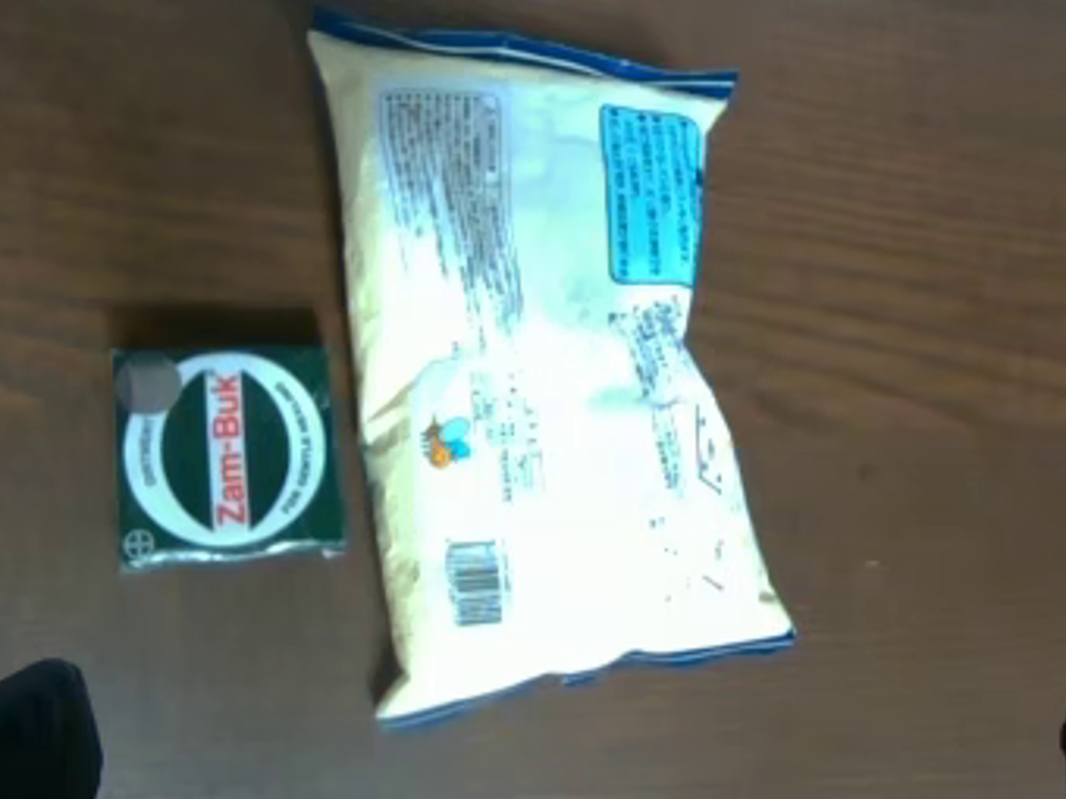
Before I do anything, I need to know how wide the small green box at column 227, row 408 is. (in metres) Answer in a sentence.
The small green box at column 227, row 408 is roughly 0.059 metres across.

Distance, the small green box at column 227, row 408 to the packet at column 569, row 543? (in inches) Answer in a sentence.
The segment joining the small green box at column 227, row 408 and the packet at column 569, row 543 has a length of 4.2 inches.

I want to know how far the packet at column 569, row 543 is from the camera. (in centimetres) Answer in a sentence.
The distance between the lens and the packet at column 569, row 543 is 30.3 centimetres.

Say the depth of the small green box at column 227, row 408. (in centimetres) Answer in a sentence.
The small green box at column 227, row 408 lies at roughly 29.5 centimetres from the camera.

